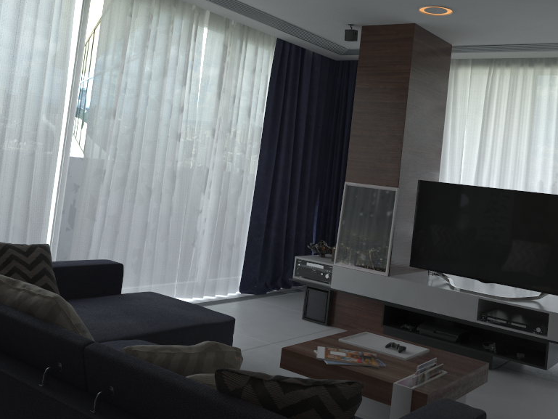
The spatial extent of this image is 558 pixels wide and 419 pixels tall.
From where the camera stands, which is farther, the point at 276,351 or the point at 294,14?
the point at 294,14

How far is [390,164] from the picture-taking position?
17.0ft

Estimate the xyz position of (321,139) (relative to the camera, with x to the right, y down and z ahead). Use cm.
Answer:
(49, -80, 722)

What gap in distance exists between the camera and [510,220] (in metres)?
4.76

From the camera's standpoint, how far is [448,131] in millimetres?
6473

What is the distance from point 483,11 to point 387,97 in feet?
3.42

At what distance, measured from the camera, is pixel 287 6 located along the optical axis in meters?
5.01

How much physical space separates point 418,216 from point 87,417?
11.9ft

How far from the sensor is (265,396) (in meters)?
1.82

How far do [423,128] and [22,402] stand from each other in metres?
4.01

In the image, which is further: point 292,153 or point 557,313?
point 292,153

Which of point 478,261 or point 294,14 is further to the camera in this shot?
point 294,14

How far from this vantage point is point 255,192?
636 cm

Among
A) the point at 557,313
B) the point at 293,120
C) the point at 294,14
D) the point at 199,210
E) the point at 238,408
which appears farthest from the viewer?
the point at 293,120

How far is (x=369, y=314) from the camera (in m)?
5.28

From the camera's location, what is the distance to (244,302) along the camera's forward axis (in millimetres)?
6042

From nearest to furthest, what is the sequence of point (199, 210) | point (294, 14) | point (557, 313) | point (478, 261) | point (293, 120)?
point (557, 313), point (478, 261), point (294, 14), point (199, 210), point (293, 120)

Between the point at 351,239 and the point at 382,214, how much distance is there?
1.14 ft

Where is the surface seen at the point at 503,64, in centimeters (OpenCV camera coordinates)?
(220, -141, 612)

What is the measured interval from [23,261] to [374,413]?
2.10m

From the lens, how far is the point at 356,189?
5.36 m

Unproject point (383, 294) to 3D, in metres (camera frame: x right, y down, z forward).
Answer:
(0.82, 0.66, 5.15)

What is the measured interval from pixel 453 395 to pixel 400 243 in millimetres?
2217
